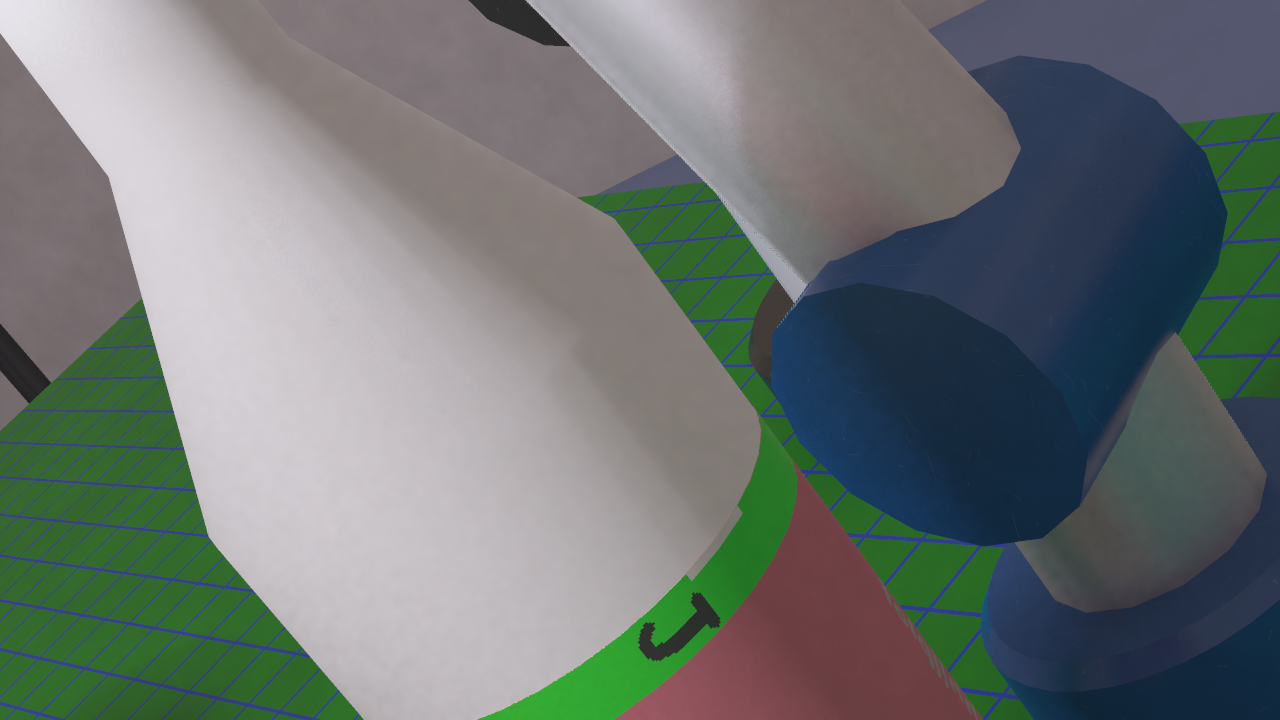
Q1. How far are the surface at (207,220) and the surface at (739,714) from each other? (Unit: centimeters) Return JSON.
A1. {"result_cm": 10.2}

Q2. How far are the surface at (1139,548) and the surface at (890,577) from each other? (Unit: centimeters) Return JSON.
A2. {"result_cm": 15.0}

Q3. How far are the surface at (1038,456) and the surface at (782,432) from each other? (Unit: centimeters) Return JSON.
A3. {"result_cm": 27.4}

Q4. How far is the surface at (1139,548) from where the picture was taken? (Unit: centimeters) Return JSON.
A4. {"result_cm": 50.3}

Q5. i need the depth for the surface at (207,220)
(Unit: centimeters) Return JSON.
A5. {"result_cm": 35.4}

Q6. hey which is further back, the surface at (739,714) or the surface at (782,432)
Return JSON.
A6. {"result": "surface at (782,432)"}

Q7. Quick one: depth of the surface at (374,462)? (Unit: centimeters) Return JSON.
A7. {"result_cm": 35.3}

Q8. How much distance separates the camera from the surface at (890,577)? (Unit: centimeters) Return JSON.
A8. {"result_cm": 64.8}

